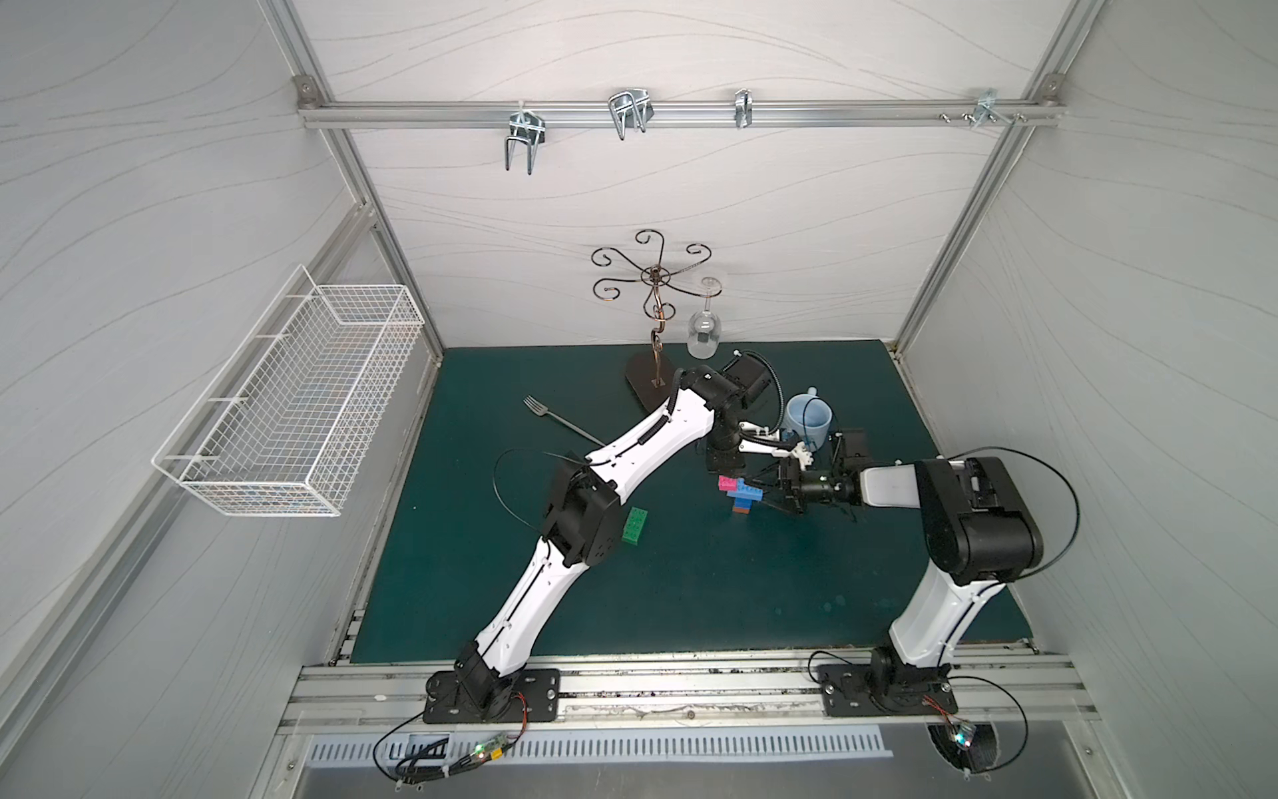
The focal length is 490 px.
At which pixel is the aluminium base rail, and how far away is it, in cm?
(997, 684), 68.1 cm
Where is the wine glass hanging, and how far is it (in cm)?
(705, 332), 99.6 cm
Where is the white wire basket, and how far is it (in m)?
(290, 417), 0.699 m
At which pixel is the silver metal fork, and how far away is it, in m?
(536, 406), 1.133 m
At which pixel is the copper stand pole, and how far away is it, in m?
(655, 279), 0.916 m
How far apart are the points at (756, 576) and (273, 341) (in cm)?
84.4
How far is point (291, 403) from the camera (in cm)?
71.6
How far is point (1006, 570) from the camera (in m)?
0.522
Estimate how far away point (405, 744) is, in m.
0.718
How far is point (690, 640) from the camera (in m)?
0.807
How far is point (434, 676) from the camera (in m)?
0.747
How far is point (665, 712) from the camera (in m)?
0.741
